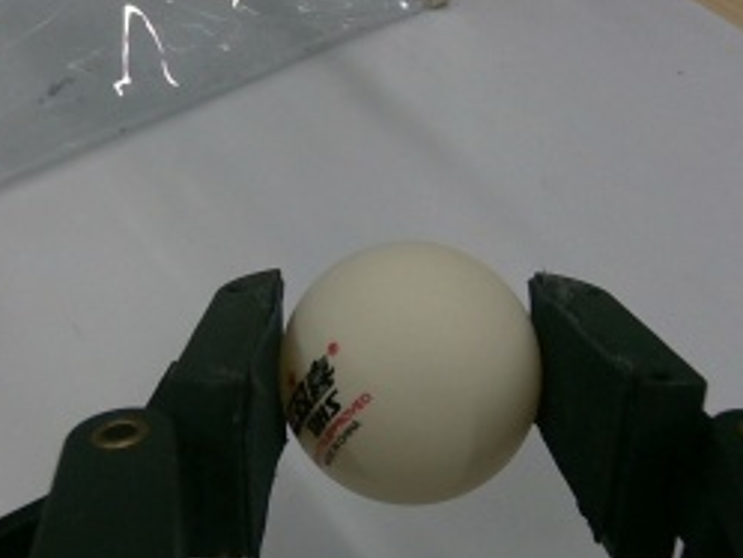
Is the white ball near (410, 371) more than 5 centimetres wide, edge to edge?
No.

